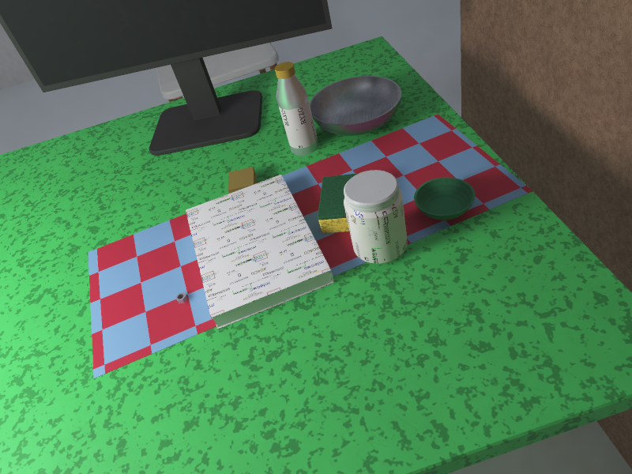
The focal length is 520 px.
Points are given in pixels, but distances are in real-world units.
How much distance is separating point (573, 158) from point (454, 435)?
2.110ft

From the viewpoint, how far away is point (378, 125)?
851 millimetres

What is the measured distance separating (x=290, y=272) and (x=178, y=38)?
20.19 inches

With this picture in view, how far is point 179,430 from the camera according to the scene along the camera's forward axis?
555mm

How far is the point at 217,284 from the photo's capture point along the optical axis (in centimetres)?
66.7

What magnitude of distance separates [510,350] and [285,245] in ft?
1.010

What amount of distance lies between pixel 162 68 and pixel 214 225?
143.1cm

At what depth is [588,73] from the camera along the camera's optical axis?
818 mm

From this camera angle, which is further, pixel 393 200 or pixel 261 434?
pixel 393 200

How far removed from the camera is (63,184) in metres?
0.977

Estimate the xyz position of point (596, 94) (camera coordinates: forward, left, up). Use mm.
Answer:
(816, -444, 225)

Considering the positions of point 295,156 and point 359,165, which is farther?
point 295,156

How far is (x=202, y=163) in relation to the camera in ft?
3.050

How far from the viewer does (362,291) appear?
64.3 cm

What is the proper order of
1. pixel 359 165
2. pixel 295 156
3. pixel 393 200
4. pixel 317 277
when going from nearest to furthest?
pixel 393 200, pixel 317 277, pixel 359 165, pixel 295 156

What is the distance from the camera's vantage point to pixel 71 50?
91.7 cm

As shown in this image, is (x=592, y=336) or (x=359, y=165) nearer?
(x=592, y=336)

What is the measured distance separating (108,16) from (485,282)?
0.750 meters

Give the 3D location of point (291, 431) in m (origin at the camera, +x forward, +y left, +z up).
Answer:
(0.529, 0.025, -0.199)

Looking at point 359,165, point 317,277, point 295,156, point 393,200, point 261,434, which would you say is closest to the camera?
point 261,434

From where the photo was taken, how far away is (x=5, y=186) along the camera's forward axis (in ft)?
3.337

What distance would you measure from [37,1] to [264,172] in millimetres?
470

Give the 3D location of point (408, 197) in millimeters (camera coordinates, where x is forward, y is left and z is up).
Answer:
(752, -134, 58)
